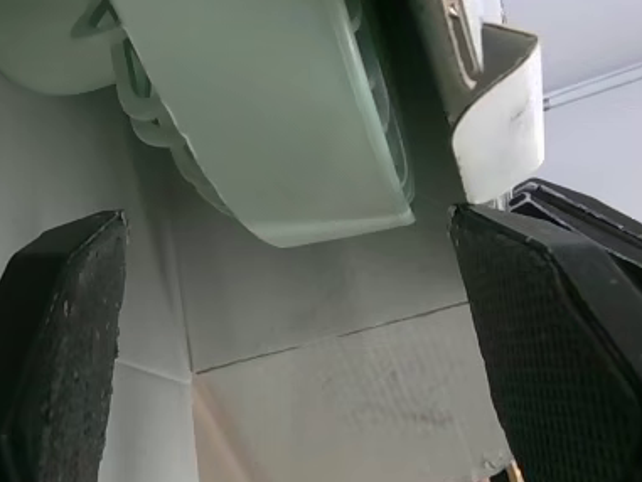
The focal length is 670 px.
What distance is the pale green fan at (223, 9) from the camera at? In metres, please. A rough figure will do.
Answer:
0.07
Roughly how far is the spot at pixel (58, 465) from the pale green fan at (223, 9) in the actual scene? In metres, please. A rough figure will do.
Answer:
0.05
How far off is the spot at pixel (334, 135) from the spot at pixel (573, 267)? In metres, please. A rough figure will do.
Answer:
0.03
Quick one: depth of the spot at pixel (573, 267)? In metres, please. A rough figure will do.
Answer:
0.08
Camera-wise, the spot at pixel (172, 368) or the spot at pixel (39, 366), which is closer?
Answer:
spot at pixel (39, 366)
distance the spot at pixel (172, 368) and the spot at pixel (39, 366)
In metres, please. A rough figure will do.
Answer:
0.12
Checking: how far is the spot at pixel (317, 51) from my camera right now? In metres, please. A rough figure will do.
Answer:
0.07
